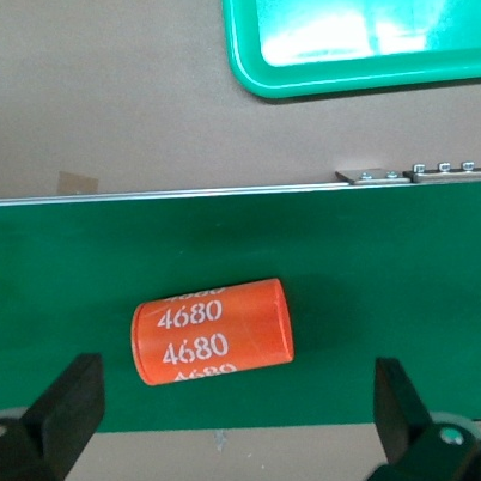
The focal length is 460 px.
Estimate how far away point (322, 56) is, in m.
0.319
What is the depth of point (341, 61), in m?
0.318
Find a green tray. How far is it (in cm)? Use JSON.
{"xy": [340, 1], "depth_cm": 31.3}
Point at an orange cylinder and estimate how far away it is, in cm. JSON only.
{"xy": [218, 330], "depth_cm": 23.5}
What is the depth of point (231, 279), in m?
0.273
